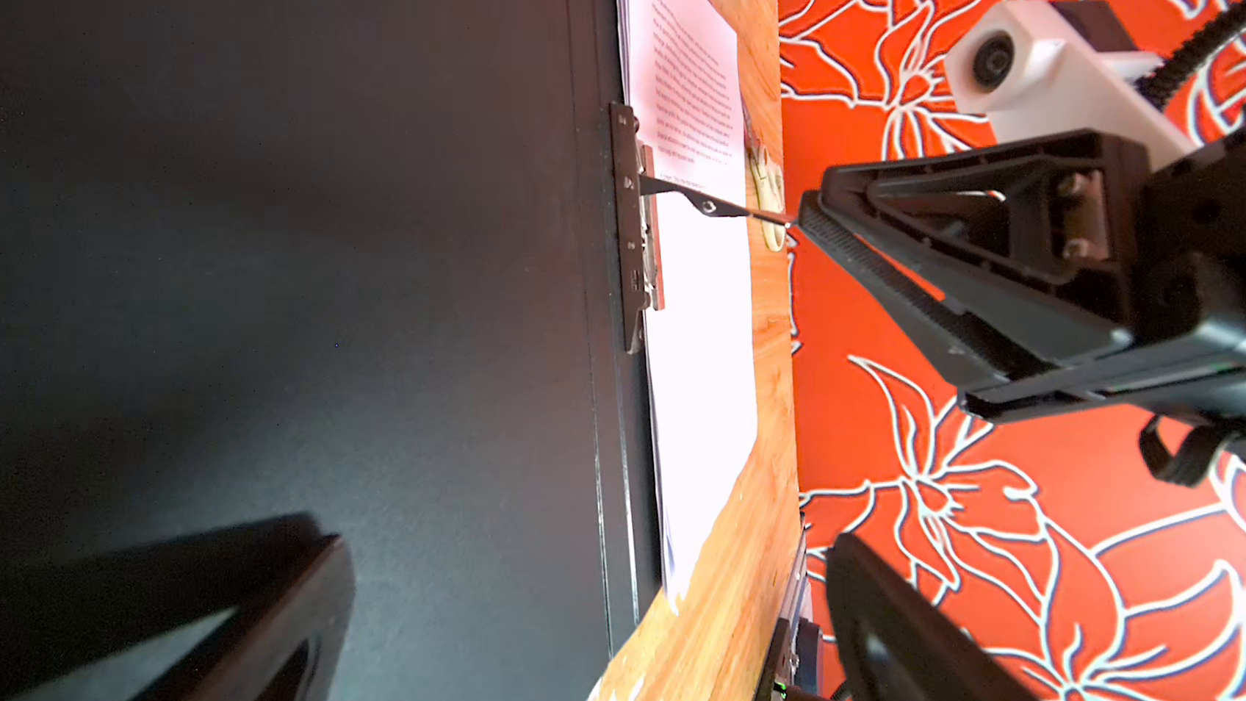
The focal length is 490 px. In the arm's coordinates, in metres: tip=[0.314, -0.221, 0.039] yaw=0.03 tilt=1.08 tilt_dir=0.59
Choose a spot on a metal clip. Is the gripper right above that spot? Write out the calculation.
Metal clip: at (636, 234)
Spot straight below the gripper: (429, 517)
Error right in the image ≈ 0.119 m
Error up in the image ≈ 0.073 m
Image right, in the arm's axes = (cos(yaw), sin(yaw)) = (cos(0.03), sin(0.03)) = (1.000, 0.030)
Image up, in the arm's axes = (-sin(yaw), cos(yaw)) = (-0.030, 1.000)
Move = error right × image right + error up × image up = 0.119 × (1.000, 0.030) + 0.073 × (-0.030, 1.000) = (0.117, 0.077) m
New position = tip + move = (0.314, -0.221) + (0.117, 0.077) = (0.431, -0.144) m
Distance to move = √(0.117² + 0.077²) = 0.140 m
Lined up (within 0.02 m)? 0.140 ≥ 0.02, so no
